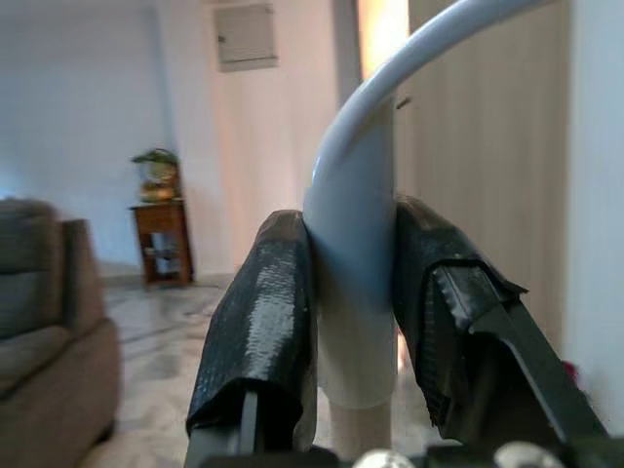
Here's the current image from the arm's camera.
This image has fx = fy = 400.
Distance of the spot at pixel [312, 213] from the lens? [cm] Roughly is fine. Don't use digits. Eight centimetres.
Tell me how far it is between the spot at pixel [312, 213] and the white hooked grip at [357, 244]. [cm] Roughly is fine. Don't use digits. One centimetre.
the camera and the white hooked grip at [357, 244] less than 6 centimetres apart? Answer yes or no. No.
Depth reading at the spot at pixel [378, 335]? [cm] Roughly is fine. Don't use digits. Nine centimetres.
